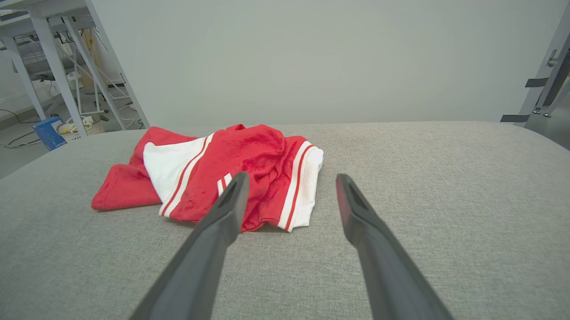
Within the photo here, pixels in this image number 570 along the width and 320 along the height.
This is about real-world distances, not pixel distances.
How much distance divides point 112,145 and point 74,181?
0.13m

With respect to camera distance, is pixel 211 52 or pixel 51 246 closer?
pixel 51 246

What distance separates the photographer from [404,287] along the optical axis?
0.186 feet

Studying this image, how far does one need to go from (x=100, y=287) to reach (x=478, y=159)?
469 millimetres

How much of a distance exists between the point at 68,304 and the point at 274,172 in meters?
0.23

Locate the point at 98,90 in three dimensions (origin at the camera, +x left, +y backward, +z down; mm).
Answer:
(1956, -2224, -727)

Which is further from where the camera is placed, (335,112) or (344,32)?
(335,112)

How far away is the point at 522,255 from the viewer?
179 millimetres

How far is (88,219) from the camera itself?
0.27 meters

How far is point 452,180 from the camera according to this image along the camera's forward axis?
26.2 cm

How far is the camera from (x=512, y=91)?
0.51m

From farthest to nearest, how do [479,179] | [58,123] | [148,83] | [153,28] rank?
[58,123] → [148,83] → [153,28] → [479,179]

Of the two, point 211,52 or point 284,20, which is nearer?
point 284,20

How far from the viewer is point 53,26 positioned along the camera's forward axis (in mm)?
1096

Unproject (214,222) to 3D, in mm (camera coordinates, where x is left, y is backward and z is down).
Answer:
(25, -78, 23)

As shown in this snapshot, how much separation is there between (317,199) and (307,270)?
3.32 inches

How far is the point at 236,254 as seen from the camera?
0.21 meters

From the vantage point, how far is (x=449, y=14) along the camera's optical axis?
0.46 m

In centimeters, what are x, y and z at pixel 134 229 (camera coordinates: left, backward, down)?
(17.4, -24.8, 8.1)

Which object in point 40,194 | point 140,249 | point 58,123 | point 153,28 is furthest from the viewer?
point 58,123

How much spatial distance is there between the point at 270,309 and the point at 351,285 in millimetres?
68

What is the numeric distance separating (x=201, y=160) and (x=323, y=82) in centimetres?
45.1

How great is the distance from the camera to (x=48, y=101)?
2.10 m
